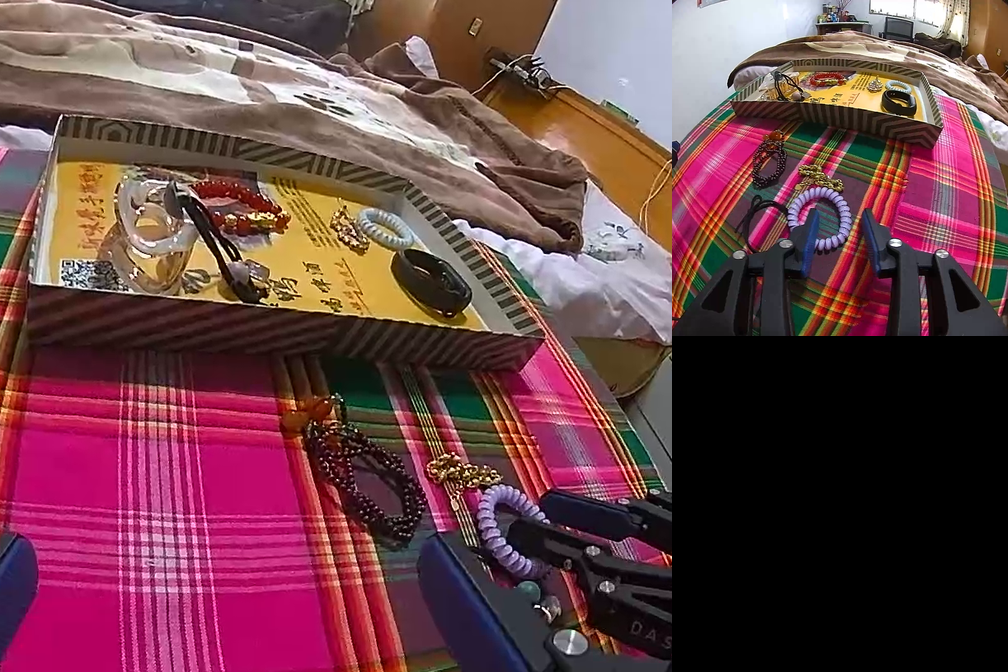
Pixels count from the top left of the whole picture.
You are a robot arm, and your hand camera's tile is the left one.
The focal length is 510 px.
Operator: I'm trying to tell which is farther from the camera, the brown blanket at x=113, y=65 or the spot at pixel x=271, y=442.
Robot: The brown blanket at x=113, y=65
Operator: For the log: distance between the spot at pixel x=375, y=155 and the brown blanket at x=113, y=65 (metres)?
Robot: 0.491 m
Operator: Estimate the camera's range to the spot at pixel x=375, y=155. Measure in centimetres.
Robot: 89.2 cm
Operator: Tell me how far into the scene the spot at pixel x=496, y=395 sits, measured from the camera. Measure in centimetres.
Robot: 32.6 cm
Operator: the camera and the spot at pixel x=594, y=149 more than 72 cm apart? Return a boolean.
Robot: True
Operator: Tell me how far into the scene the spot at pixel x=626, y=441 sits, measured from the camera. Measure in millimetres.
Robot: 374 mm
